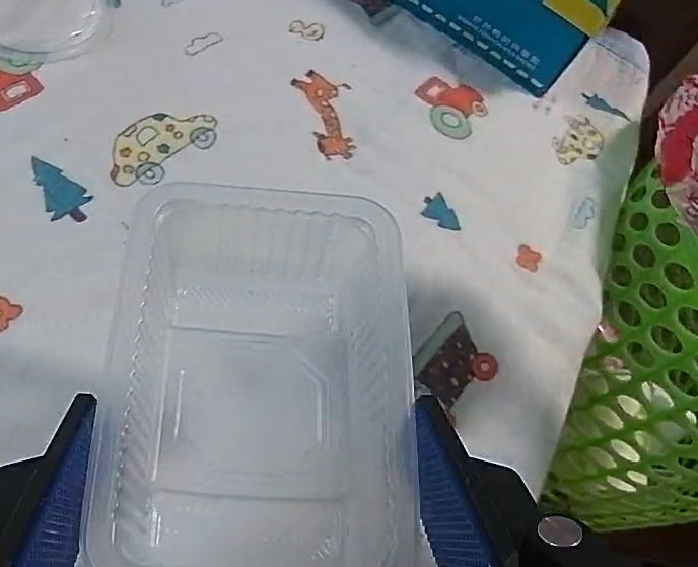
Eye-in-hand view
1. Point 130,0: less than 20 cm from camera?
No
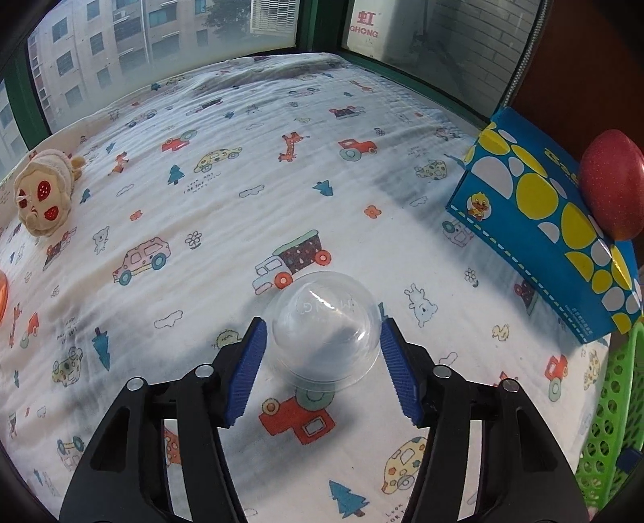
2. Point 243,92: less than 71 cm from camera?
Yes
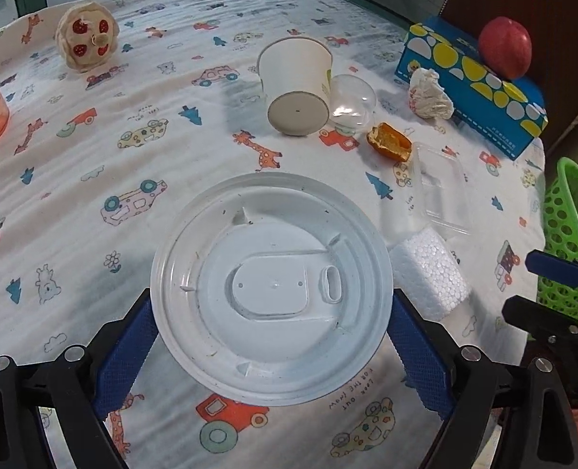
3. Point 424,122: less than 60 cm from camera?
Yes
